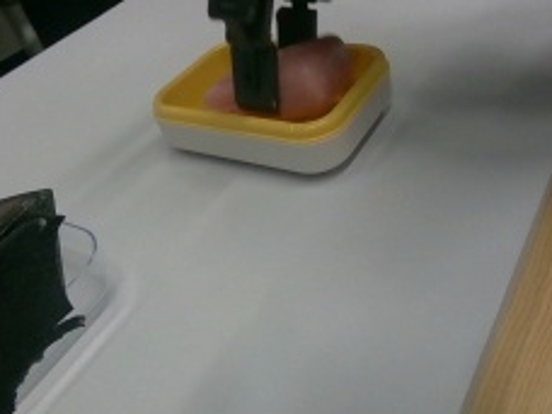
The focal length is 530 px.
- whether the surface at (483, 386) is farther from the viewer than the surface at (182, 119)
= no
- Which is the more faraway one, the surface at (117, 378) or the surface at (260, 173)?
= surface at (260, 173)
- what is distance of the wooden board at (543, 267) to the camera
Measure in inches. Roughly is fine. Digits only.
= 9
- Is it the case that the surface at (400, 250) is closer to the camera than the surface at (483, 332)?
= no
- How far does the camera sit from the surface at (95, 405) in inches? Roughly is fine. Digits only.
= 8
